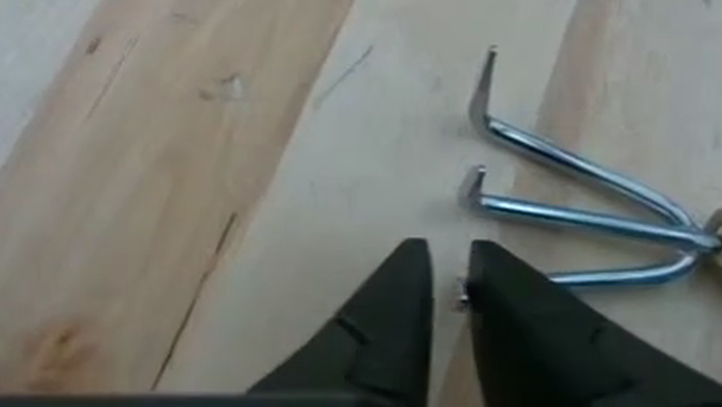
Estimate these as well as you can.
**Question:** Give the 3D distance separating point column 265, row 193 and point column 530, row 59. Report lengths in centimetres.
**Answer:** 6.6 centimetres

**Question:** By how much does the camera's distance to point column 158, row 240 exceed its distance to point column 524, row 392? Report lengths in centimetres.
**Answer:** 5.4 centimetres

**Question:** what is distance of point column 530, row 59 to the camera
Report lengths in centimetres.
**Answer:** 13.9 centimetres

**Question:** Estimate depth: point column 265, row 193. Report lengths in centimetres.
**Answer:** 12.9 centimetres

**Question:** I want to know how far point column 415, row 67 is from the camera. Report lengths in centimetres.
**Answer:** 13.6 centimetres

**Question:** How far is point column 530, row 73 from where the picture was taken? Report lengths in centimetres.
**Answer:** 13.7 centimetres

